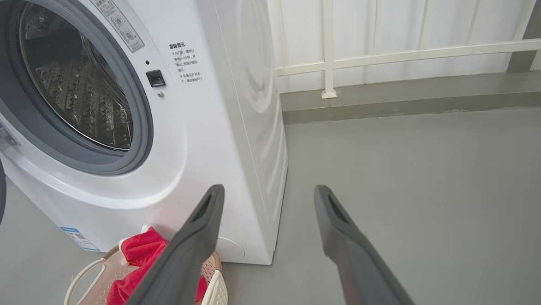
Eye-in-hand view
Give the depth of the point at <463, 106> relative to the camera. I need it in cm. 100.6 centimeters
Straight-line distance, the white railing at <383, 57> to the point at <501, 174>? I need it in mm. 697 millimeters
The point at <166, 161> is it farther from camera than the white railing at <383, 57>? no
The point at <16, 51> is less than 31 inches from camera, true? yes
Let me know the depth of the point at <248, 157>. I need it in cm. 40.4 centimeters
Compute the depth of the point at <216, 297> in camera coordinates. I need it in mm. 409 millimeters
